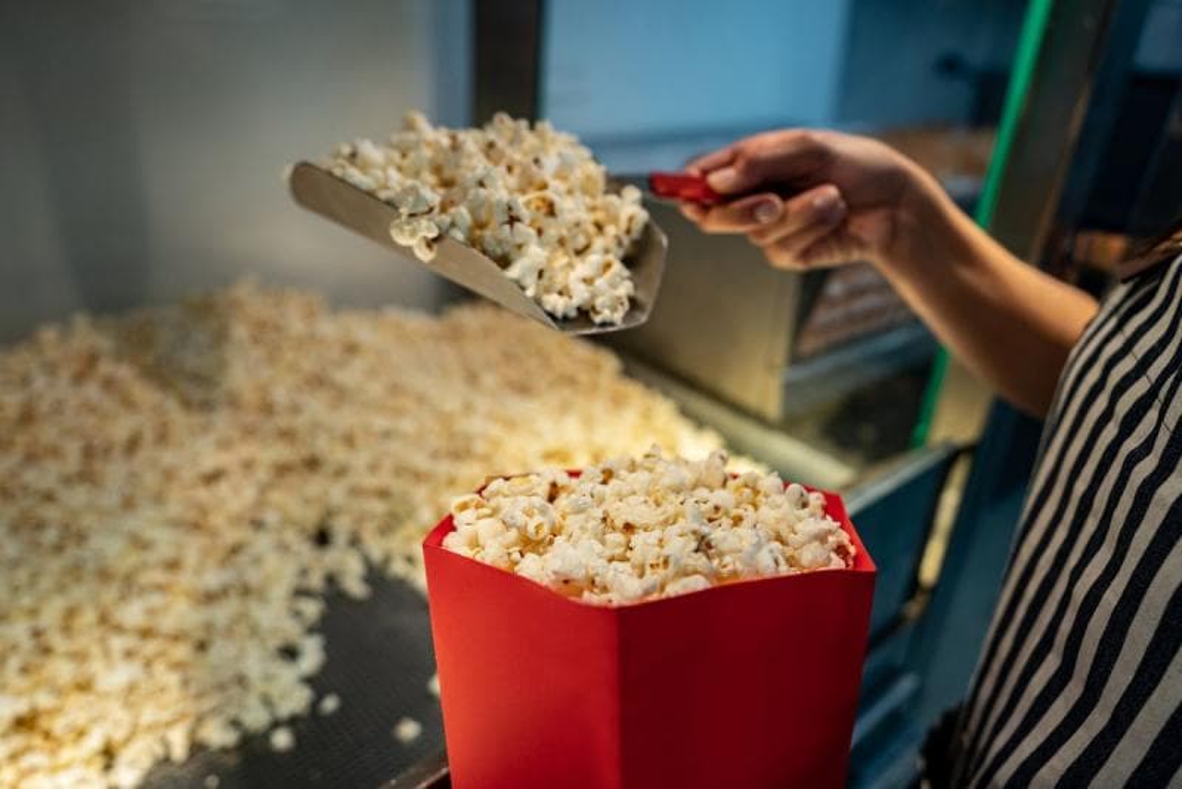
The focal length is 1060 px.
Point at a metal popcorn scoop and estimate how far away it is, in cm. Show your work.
Position in the image: (466, 256)
Edges: (291, 194), (652, 306)
Size in the image = sqrt((652 - 291)^2 + (306 - 194)^2) = 378 px
Real size: about 15.5 cm
Depth = focal length * real size / size in the image = 1060 * 15.5 / 378 = 43.5 cm
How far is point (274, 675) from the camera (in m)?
0.595
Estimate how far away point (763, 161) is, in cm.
50.9
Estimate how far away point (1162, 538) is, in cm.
37.2
